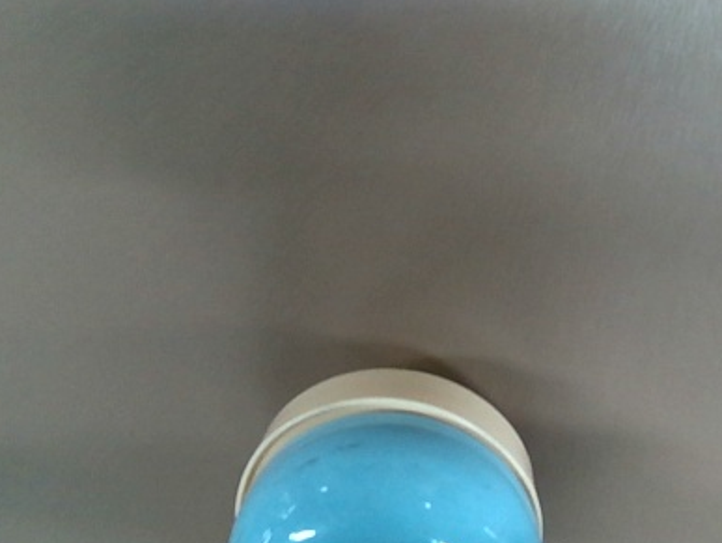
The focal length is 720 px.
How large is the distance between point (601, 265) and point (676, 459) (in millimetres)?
51

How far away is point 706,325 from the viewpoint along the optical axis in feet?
0.48

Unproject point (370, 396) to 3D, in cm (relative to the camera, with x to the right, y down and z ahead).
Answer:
(0.2, 2.3, 13.4)

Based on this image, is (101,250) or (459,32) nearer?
(459,32)

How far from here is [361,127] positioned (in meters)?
0.15

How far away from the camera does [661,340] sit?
0.489ft

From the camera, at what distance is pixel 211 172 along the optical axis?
154 mm

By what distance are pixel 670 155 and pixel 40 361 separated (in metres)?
0.15

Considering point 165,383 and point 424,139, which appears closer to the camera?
point 424,139

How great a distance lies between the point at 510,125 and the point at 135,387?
10.4cm

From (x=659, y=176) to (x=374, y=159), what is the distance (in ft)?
0.19

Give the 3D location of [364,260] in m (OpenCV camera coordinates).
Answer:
(0.001, -0.002, 0.154)

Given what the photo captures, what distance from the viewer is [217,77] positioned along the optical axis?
148mm

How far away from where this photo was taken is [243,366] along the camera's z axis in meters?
0.17

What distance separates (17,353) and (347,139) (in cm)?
9.4

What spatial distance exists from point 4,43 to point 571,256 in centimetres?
12.1

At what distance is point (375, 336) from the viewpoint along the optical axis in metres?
0.16

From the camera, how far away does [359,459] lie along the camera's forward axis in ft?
0.39

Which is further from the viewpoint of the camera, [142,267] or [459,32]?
[142,267]

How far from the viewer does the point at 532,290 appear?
0.15m

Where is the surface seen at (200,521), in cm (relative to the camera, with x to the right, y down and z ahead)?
(-4.0, 6.3, 18.4)
